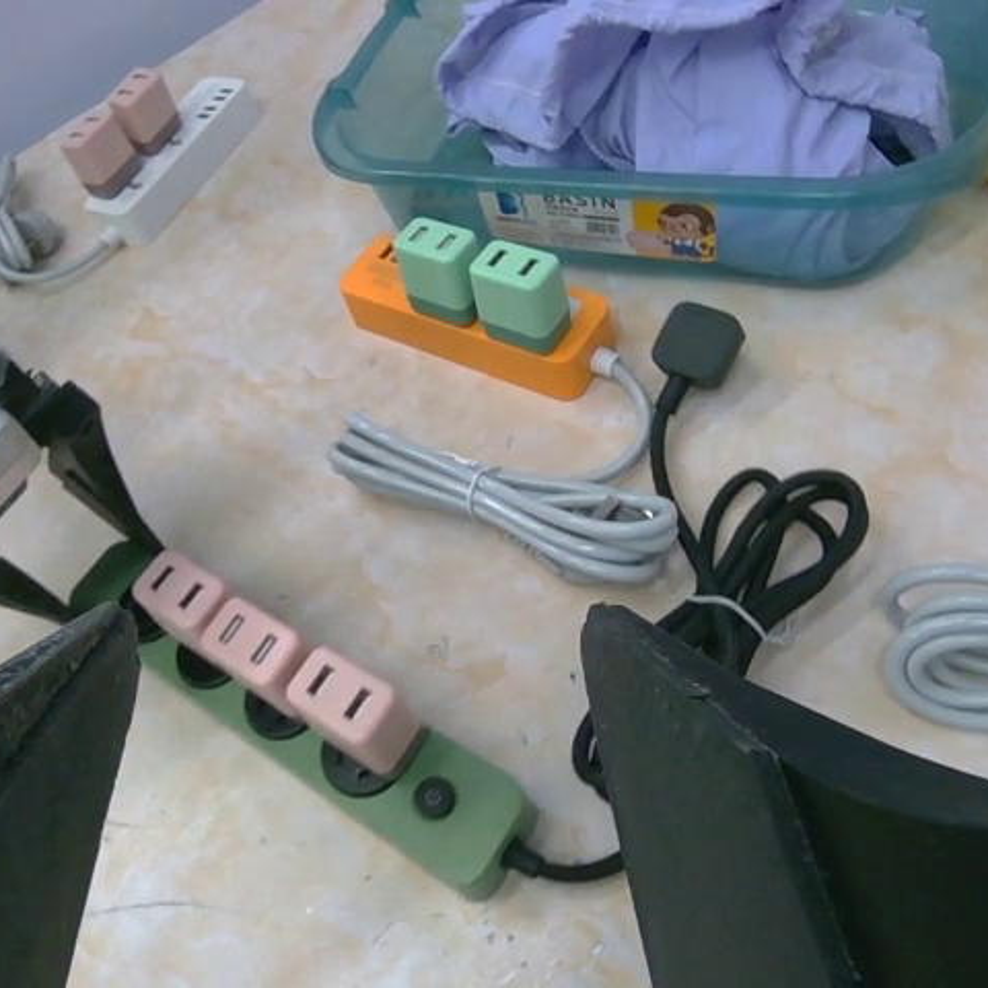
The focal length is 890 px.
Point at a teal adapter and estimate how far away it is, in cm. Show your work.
Position in the image: (519, 293)
Opposite edges: (519, 245), (519, 346)
Size in pixels = 346 - 245 = 101 px
Actual size ≈ 4.9 cm
Distance = focal length · actual size / size in pixels = 890 · 4.9 / 101 = 43.2 cm
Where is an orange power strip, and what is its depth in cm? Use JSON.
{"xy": [554, 371], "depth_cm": 44.8}
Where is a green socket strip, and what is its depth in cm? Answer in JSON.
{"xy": [451, 812], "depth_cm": 33.5}
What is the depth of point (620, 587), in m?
0.398
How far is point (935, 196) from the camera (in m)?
0.374
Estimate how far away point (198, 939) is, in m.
0.366
